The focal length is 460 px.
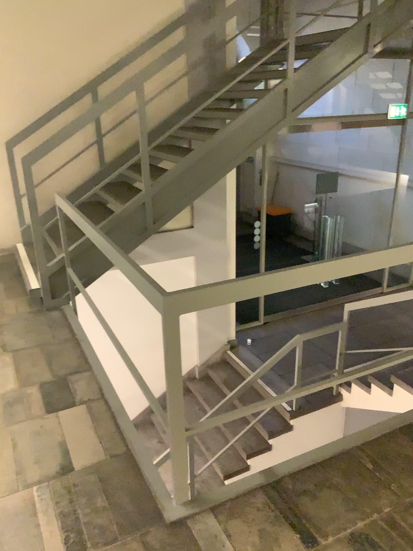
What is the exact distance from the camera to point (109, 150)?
495 cm

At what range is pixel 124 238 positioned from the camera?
11.8 ft

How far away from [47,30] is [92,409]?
12.0 feet

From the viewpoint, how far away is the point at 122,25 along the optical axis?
4.53 meters

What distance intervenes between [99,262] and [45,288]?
1.49 feet

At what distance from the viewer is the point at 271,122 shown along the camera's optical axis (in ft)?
12.7

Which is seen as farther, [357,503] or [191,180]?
[191,180]

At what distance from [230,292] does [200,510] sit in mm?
870

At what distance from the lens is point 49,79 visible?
443cm

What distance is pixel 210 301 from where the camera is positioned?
5.07ft

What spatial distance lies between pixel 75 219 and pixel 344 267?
4.79 ft

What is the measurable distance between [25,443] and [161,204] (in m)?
2.08

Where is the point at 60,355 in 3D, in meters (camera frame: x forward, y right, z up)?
(2.89, -0.92, -0.54)

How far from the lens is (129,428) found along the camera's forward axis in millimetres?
2172

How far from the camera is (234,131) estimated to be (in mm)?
3766

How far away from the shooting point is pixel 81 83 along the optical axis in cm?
451

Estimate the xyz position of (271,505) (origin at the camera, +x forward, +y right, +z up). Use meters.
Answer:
(1.78, 0.25, -0.92)

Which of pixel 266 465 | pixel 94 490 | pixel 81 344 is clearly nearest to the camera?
pixel 94 490

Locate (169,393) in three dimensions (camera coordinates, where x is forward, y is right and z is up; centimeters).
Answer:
(163, -13, -44)

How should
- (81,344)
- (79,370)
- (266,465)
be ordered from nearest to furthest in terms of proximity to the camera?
1. (266,465)
2. (79,370)
3. (81,344)

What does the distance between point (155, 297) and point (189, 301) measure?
5.3 inches

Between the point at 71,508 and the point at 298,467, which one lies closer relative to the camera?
the point at 71,508
